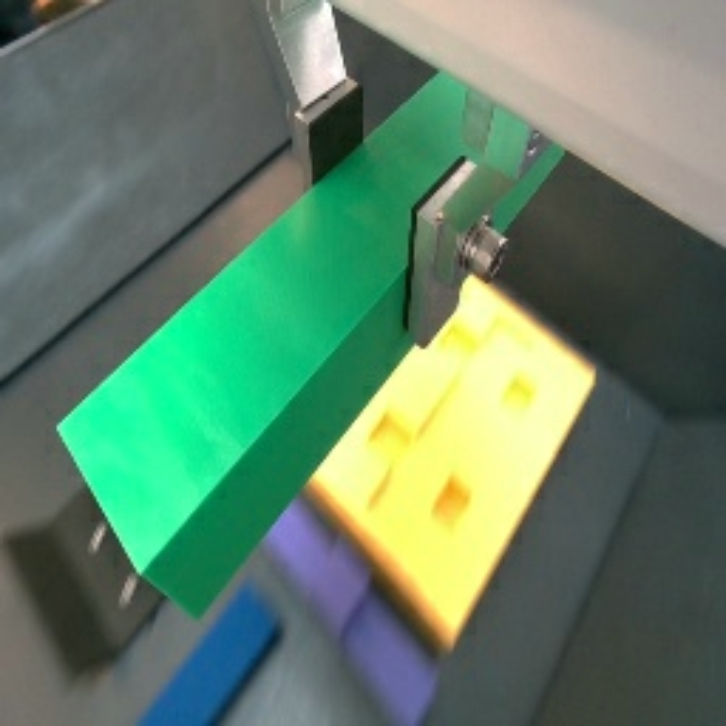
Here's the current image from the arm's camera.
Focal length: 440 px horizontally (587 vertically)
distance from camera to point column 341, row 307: 12 cm
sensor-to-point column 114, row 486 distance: 10 cm
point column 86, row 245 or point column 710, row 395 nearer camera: point column 710, row 395
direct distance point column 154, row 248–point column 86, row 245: 7 cm
